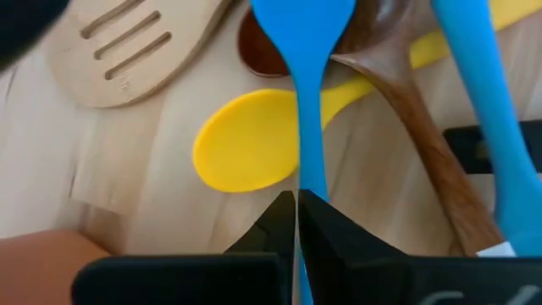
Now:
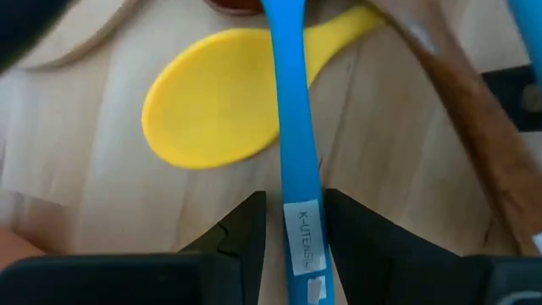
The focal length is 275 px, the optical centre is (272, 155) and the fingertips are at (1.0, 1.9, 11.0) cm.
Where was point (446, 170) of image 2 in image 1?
[421, 201]
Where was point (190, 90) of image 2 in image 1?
[231, 132]
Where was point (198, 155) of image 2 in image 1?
[233, 182]
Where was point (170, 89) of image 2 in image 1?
[217, 129]
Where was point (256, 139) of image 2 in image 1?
[277, 172]
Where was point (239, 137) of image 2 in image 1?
[265, 170]
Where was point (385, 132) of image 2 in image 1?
[376, 170]
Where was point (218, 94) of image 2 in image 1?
[251, 137]
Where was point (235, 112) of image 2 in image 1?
[263, 151]
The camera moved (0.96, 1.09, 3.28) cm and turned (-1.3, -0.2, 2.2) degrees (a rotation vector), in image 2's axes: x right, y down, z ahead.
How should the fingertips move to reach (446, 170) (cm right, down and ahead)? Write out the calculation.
In image 1: (421, 201)
Lens distortion: small
With the camera's turn undone = (421, 201) rotated by (1.3, 0.2, -2.2) degrees = (423, 189)
Parallax in x = 423 - 446 = -23 px
Pixels from centre = 423 - 272 = 151 px
Depth = (focal length * move right - pixels from centre * move ahead) / parallax = (275 * 0.96 - 151 * 3.28) / (-23) = (264 - 495.28) / (-23) = -231.28 / (-23) = 10.1 cm
Right of the camera = (x - centre x) * depth / focal length = (446 - 272) * 10.1 / 275 = 6.4 cm
Down from the camera = (y - centre y) * depth / focal length = (170 - 155) * 10.1 / 275 = 0.6 cm
Offset = (right, down, depth) - fingertips = (6.4, 0.6, 10.1) - (1.0, 1.9, 11.0) = (5.4, -1.3, -0.9) cm
Between the fingers? no
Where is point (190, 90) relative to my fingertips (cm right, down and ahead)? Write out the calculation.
In image 1: (231, 132)
Lens distortion: small
With the camera's turn undone = (231, 132) rotated by (1.3, 0.2, -2.2) degrees = (231, 127)
Parallax in x = 231 - 190 = 41 px
Pixels from centre = 231 - 272 = -41 px
Depth = (focal length * move right - pixels from centre * move ahead) / parallax = (275 * 0.96 - (-41) * 3.28) / 41 = (264 - (-134.48)) / 41 = 398.48 / 41 = 9.7 cm
Right of the camera = (x - centre x) * depth / focal length = (190 - 272) * 9.7 / 275 = -2.9 cm
Down from the camera = (y - centre y) * depth / focal length = (90 - 155) * 9.7 / 275 = -2.3 cm
Offset = (right, down, depth) - fingertips = (-2.9, -2.3, 9.7) - (1.0, 1.9, 11.0) = (-3.9, -4.2, -1.3) cm
Between the fingers? no
